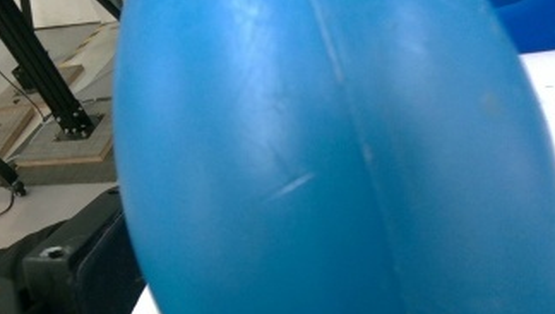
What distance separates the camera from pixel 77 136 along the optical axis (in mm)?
1571

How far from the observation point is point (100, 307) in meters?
0.070

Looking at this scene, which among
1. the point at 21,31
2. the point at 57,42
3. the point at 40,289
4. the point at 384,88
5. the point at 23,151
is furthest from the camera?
the point at 57,42

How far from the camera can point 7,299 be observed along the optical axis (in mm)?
58

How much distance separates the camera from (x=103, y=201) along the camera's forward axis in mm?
85

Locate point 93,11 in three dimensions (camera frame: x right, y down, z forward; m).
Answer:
(-1.344, -1.060, 2.737)

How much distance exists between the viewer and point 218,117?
0.147 feet

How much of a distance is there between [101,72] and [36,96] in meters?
0.350

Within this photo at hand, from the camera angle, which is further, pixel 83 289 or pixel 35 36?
pixel 35 36

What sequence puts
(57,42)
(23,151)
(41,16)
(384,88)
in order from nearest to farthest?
(384,88) → (23,151) → (57,42) → (41,16)

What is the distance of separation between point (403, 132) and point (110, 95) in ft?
6.630

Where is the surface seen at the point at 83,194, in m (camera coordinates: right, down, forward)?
(-0.708, 0.137, 1.332)

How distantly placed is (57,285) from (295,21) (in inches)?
2.31

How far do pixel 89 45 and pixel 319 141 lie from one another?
2767 mm

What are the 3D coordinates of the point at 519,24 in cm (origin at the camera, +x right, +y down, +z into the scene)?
(19.9, -10.8, 31.2)

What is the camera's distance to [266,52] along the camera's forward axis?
0.045 m

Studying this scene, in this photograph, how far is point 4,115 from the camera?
1.843 m

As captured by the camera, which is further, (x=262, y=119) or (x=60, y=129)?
(x=60, y=129)

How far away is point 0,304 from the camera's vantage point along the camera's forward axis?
57mm

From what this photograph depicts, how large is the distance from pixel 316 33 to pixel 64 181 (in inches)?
63.09

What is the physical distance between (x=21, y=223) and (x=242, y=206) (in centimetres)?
154.2

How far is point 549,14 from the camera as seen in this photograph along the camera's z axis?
0.305 meters

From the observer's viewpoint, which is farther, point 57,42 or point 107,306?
point 57,42
